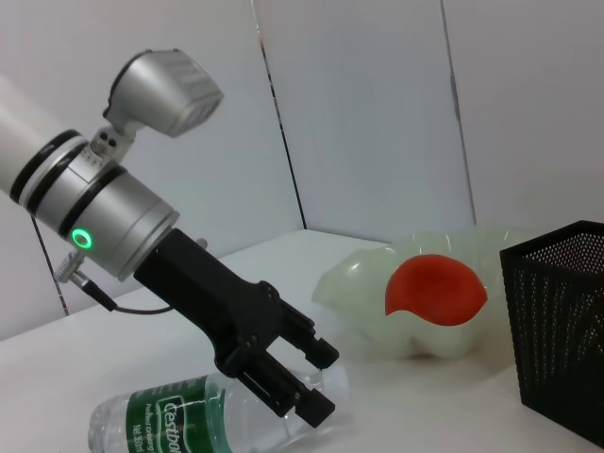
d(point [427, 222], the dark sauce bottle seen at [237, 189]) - Not visible.
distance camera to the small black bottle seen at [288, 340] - Not visible.
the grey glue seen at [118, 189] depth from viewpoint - Not visible.
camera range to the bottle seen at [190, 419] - 37.7 cm.
